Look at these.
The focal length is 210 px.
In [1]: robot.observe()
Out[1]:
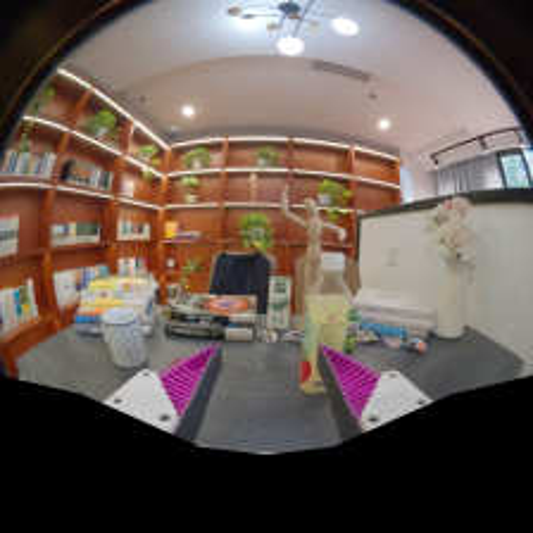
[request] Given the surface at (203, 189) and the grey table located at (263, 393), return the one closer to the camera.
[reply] grey table located at (263, 393)
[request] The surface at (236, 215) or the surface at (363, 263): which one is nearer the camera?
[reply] surface at (363, 263)
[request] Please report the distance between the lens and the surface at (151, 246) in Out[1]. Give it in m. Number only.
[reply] 2.54
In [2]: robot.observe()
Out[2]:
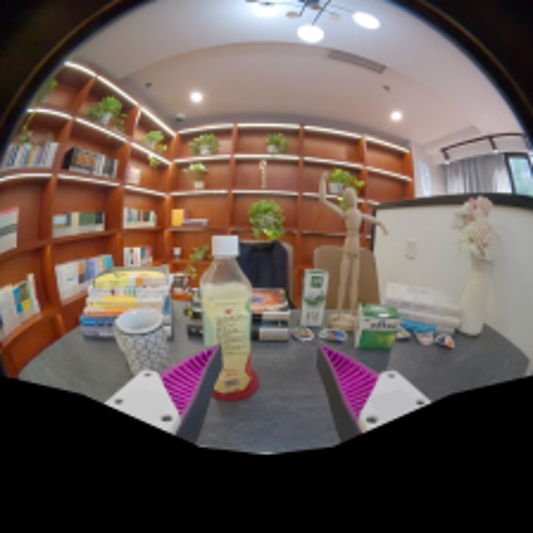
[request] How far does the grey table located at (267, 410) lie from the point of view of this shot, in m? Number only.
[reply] 0.23
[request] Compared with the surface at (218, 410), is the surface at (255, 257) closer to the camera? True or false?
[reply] False
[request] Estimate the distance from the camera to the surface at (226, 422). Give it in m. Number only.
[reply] 0.20
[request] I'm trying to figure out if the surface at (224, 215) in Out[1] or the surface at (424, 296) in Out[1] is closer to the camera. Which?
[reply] surface at (424, 296) in Out[1]
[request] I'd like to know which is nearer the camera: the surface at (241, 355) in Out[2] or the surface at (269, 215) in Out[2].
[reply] surface at (241, 355) in Out[2]
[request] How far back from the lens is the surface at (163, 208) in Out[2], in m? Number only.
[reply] 2.41
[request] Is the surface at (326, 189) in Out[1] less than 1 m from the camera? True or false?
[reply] False
